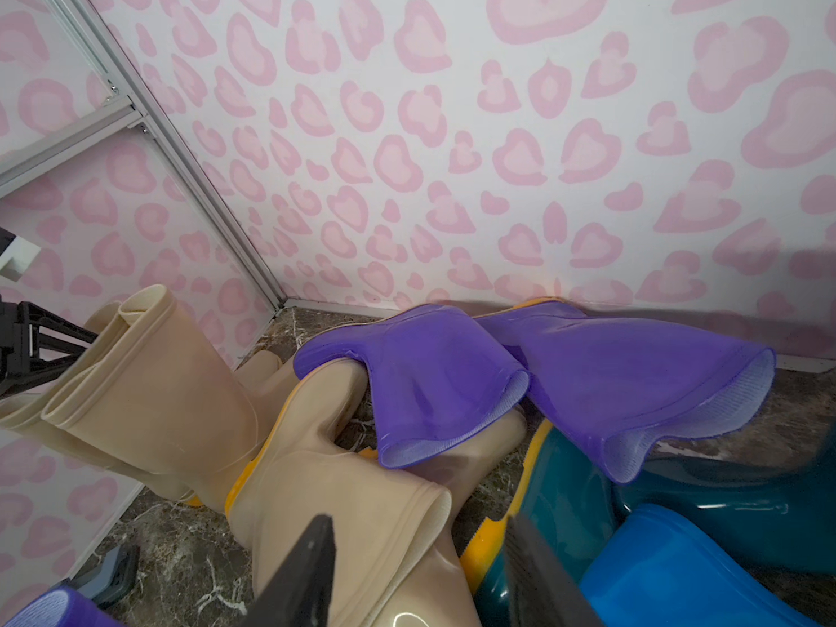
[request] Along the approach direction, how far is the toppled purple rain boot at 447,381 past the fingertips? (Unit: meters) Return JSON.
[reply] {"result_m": 0.286}
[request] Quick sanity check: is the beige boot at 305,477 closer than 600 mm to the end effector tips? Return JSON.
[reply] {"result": true}
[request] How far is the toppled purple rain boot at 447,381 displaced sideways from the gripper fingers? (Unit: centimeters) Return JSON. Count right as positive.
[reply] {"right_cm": 3.3}
